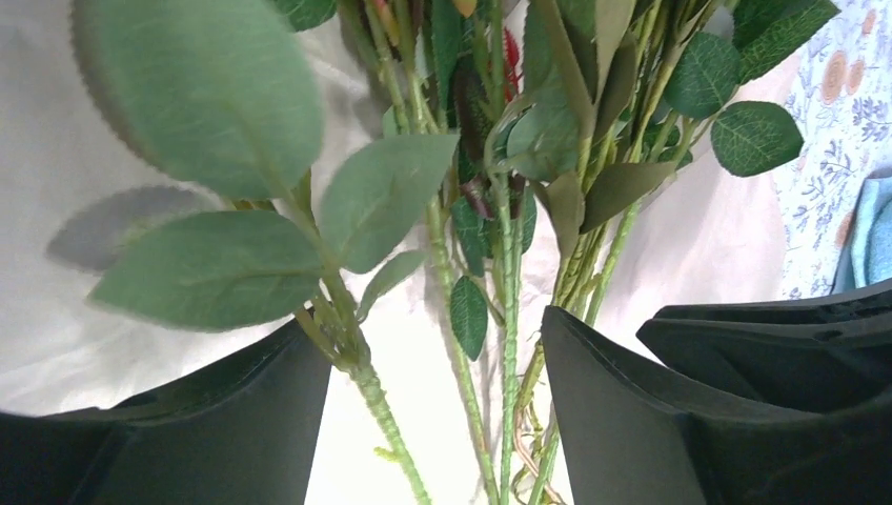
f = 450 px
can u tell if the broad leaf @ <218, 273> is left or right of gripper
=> left
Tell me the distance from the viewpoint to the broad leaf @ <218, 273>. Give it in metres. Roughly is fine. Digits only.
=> 0.11
